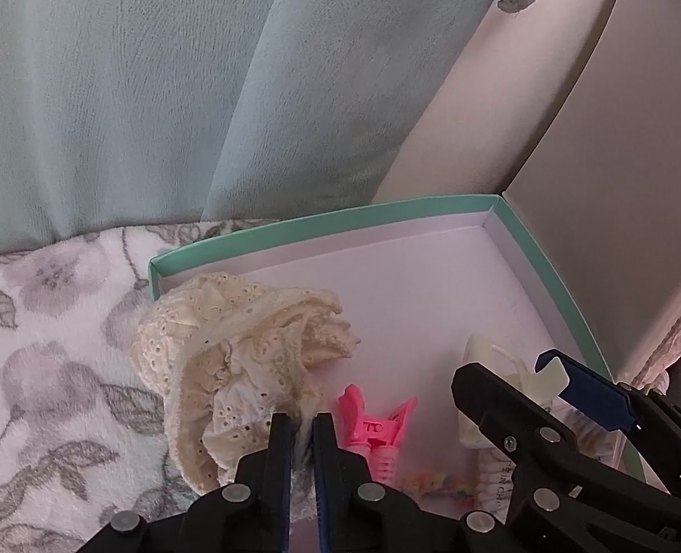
Question: Point (29, 363) is how far from the camera?
Answer: About 13.2 centimetres.

Question: Please report the distance between the lens and point (391, 261).
Answer: About 21.2 centimetres.

Question: Tell me the distance from the camera to point (15, 243).
Answer: About 16.3 centimetres.

Question: Less than 10 centimetres between the lens and point (380, 346)?
Answer: No.

Question: Distance from camera to point (427, 442): does it exceed 27 centimetres?
Answer: No.

Question: Is point (343, 284) more than 9 centimetres from where the picture was taken?
Answer: Yes.

